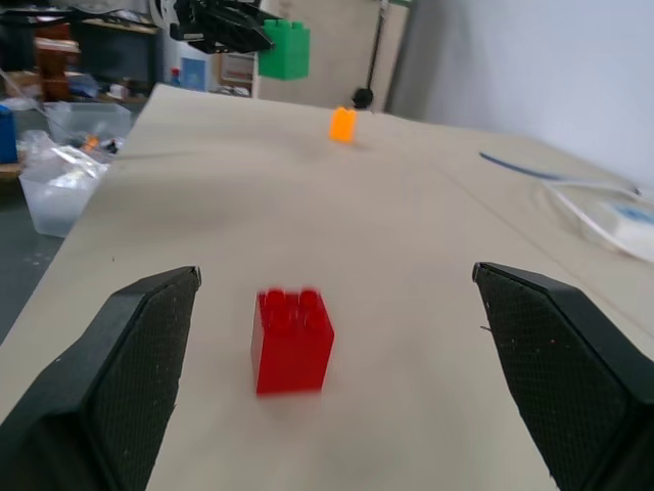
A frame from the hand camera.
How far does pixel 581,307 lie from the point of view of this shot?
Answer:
That's 7.1 cm.
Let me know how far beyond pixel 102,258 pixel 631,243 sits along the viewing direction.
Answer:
Estimated 14.3 cm.
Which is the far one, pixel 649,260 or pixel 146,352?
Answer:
Pixel 649,260.
